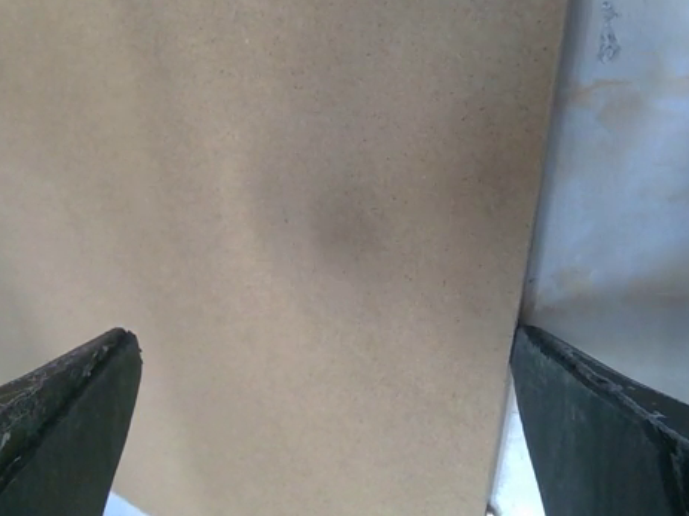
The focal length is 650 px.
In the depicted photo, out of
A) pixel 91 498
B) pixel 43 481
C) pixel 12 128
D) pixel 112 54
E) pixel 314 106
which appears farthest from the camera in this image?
pixel 12 128

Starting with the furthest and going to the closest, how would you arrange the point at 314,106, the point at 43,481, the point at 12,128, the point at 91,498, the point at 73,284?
the point at 73,284, the point at 12,128, the point at 314,106, the point at 91,498, the point at 43,481

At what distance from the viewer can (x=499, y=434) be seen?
0.16 m

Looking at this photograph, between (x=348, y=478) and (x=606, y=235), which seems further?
(x=348, y=478)

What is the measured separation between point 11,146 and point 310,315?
0.14 meters

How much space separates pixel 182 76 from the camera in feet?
0.56

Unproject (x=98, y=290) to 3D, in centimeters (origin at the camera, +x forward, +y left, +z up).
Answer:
(24.4, 9.3, -1.2)

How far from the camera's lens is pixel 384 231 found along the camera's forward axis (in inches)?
6.06

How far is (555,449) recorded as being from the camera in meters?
0.12

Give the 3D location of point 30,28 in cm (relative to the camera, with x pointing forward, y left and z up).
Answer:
(20.0, 9.9, 7.2)

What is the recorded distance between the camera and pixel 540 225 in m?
0.13

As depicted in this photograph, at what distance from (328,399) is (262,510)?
79 mm

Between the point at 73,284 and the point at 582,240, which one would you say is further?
the point at 73,284

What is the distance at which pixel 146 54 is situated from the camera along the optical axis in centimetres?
17.4

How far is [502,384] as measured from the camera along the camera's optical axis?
0.506 feet

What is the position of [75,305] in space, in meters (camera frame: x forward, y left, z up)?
(0.260, 0.109, -0.019)

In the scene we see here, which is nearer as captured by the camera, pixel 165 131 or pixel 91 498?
pixel 91 498

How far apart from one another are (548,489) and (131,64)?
0.494 feet

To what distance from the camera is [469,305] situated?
0.491ft

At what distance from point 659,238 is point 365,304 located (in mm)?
74

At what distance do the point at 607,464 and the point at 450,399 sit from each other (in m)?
0.07

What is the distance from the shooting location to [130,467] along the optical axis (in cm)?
30.0

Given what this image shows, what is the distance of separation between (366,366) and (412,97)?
7.7cm
